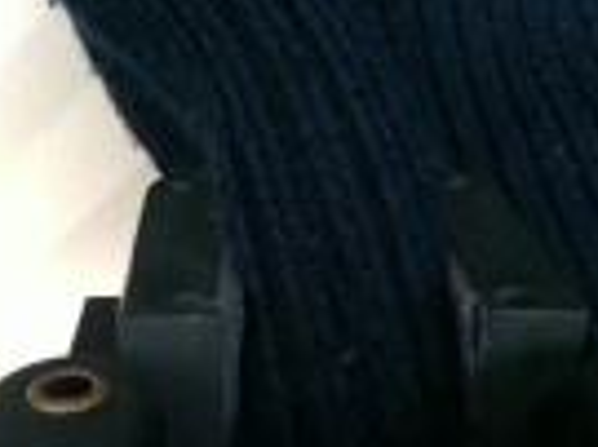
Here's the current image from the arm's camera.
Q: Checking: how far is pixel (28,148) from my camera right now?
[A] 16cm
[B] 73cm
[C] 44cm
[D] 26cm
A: [D] 26cm
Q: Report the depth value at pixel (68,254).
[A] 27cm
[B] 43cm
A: [A] 27cm
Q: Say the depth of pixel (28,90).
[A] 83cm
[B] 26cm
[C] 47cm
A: [B] 26cm
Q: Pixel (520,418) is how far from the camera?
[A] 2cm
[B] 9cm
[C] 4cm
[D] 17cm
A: [B] 9cm
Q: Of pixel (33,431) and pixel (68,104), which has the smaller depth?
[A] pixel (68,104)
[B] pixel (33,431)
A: [B] pixel (33,431)
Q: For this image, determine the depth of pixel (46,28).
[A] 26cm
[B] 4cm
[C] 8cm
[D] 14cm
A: [A] 26cm
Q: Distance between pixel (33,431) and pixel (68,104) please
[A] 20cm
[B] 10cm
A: [A] 20cm
